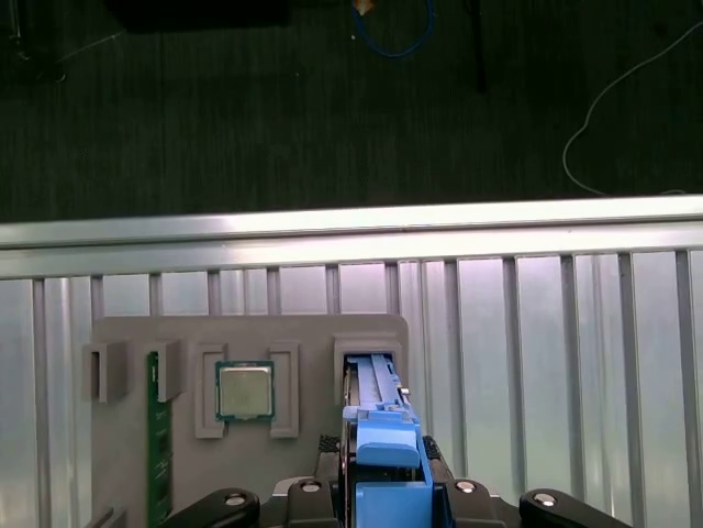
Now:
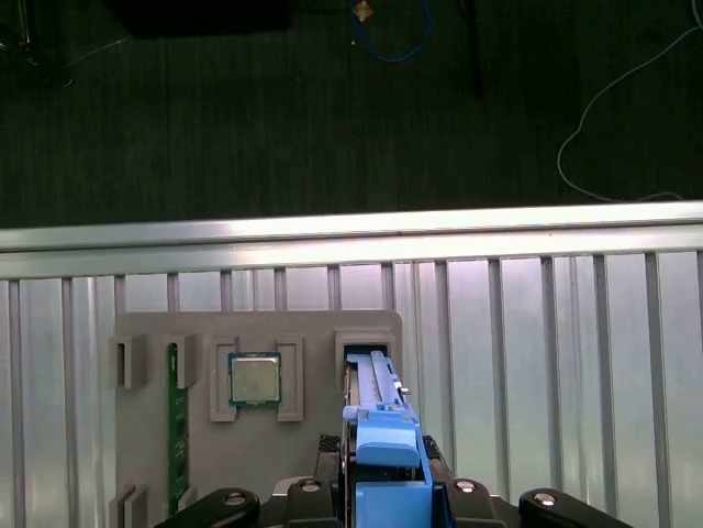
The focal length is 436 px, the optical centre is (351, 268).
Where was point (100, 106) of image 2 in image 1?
[94, 102]
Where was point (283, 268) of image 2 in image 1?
[277, 268]
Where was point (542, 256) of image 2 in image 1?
[561, 255]
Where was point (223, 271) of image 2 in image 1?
[211, 271]
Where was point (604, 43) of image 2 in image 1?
[611, 37]
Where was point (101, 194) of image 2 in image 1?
[95, 192]
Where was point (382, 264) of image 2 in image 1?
[386, 263]
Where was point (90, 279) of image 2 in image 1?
[64, 280]
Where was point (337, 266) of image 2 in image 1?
[337, 266]
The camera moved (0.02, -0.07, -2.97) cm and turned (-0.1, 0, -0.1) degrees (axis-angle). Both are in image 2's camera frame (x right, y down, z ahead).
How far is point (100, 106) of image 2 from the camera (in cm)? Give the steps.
Match in image 1: (94, 102)
Lens distortion: small
Corrected for the turn = (94, 102) rotated by (0.1, 0, 0.1) degrees = (94, 101)
Parallax in x = 94 - 100 = -6 px, too small to triangulate
Estimated depth ~ 113.9 cm
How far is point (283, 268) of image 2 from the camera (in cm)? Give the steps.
Match in image 1: (277, 268)
Lens distortion: small
Corrected for the turn = (277, 268) rotated by (0.1, 0, 0.1) degrees = (277, 267)
Parallax in x = 277 - 283 = -6 px, too small to triangulate
Estimated depth ~ 32.0 cm
